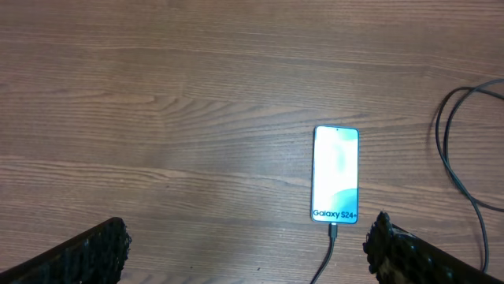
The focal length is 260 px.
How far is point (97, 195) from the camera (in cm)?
40.8
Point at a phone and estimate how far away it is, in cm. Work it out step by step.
Position in the image: (335, 185)
Edge pixels: (334, 222), (337, 127)
Size in the image = sqrt((337 - 334)^2 + (222 - 127)^2) = 95 px
True size ≈ 15.7 cm
Distance = focal length * true size / size in the image = 260 * 15.7 / 95 = 43.0 cm
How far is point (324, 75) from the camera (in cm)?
45.9
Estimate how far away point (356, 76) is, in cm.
46.1
